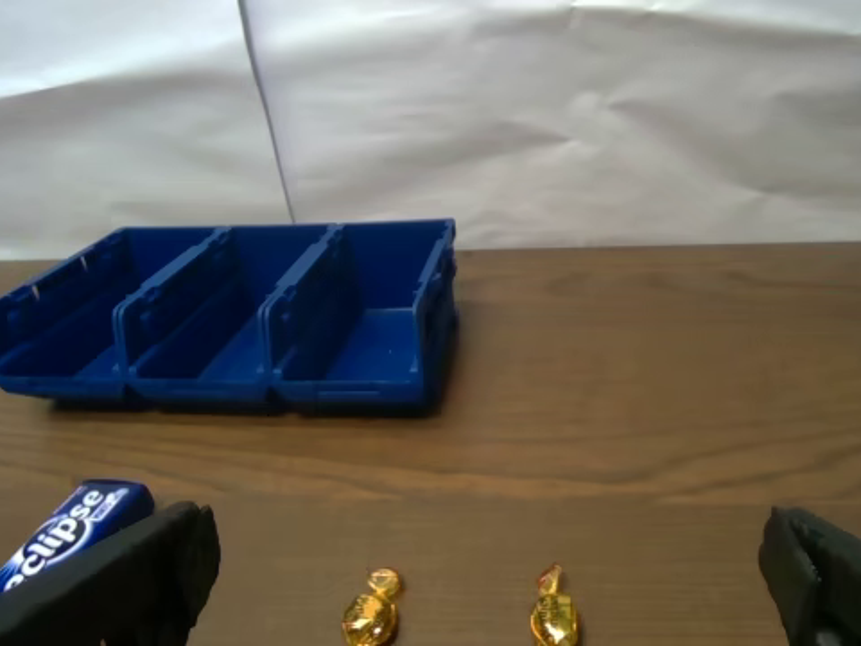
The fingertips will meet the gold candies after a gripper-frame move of 6 centimeters left, 16 centimeters down and 9 centimeters forward.
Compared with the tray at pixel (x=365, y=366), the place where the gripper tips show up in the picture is lower.
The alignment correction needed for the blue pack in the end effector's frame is 21 centimeters left and 15 centimeters down.
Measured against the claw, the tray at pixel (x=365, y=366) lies left.
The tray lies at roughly 43 centimeters from the camera.
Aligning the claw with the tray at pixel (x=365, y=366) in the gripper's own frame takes 10 centimeters left and 16 centimeters down.
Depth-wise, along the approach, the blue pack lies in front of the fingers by 12 centimeters.
